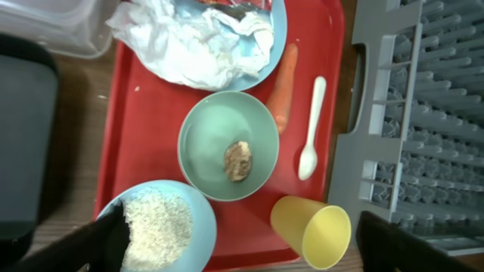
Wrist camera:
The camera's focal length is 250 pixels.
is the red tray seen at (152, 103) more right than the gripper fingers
No.
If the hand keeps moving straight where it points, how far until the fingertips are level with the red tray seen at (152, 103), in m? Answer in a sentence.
The remaining forward travel before the fingers are even with the red tray seen at (152, 103) is 0.190 m.
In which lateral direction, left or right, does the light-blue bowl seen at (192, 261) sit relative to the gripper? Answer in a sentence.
To center on the light-blue bowl seen at (192, 261), the arm must translate left.
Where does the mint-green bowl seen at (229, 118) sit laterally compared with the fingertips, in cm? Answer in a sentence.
Lining my fingers up with the mint-green bowl seen at (229, 118) takes a sideways move of 1.6 cm to the left.
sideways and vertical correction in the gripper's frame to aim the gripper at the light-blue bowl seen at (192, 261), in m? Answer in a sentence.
In gripper coordinates, pointing the fingers straight at the light-blue bowl seen at (192, 261) calls for a shift of 0.054 m to the left and 0.166 m down.
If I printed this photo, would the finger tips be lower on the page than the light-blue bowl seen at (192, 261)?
No.
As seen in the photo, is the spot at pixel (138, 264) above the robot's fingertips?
No.
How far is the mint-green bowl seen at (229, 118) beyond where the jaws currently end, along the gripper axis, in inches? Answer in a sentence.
In the gripper's forward direction, the gap from the tips to the mint-green bowl seen at (229, 118) measures 8.5 in.
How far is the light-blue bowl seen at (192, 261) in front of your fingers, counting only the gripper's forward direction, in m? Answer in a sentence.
Along where the gripper points, the separation between its tips and the light-blue bowl seen at (192, 261) is 0.108 m.
